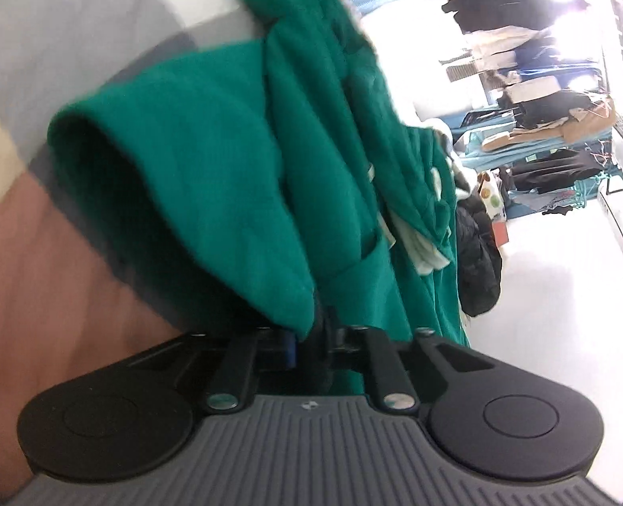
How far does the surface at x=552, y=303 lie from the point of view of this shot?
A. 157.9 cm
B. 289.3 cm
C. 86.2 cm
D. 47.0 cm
A. 157.9 cm
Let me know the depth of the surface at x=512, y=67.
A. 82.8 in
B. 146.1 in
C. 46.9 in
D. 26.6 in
C. 46.9 in
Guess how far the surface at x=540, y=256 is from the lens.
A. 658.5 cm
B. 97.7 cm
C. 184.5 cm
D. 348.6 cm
C. 184.5 cm
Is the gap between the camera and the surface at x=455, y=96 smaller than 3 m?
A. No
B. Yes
B. Yes
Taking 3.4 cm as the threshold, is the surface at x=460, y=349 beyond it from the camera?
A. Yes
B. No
A. Yes
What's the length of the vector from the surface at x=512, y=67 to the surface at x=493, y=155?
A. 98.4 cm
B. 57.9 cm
B. 57.9 cm
